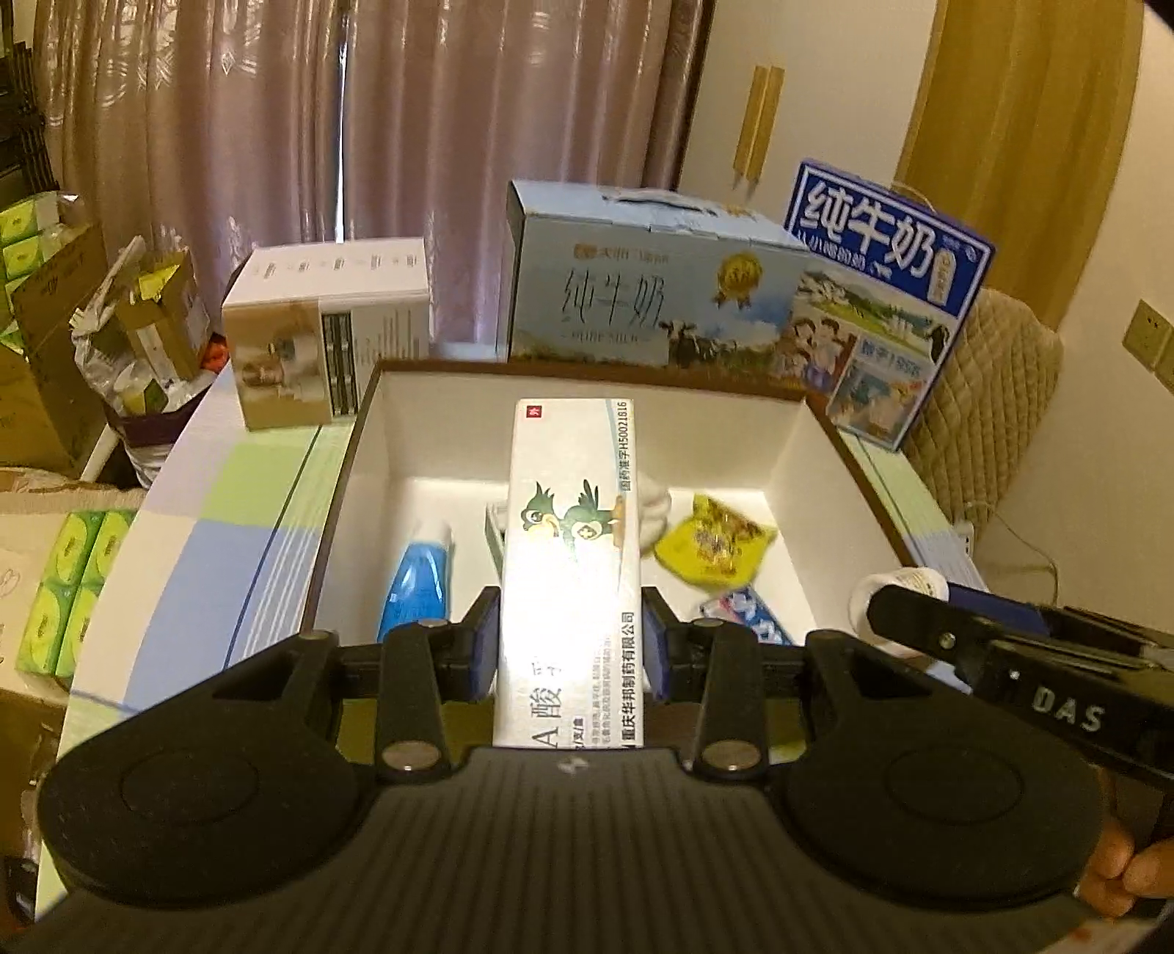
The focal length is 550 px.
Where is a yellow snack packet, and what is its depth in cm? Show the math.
Pixel: (716, 544)
Edges: (675, 525), (758, 569)
Apparent size = sqrt((758 - 675)**2 + (569 - 525)**2) = 94 px
Physical size ~ 7.7 cm
Distance from the camera = focal length * physical size / apparent size = 550 * 7.7 / 94 = 45.1 cm
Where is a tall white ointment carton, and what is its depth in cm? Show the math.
Pixel: (573, 558)
Edges: (501, 573), (639, 573)
Apparent size = 639 - 501 = 138 px
Physical size ~ 3.7 cm
Distance from the camera = focal length * physical size / apparent size = 550 * 3.7 / 138 = 14.7 cm
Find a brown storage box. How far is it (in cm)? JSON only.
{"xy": [345, 470], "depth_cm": 29.2}
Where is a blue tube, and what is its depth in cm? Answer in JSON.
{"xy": [419, 580], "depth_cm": 34.9}
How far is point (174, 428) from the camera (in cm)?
78.6
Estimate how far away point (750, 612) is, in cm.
35.6
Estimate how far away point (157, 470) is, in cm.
81.6
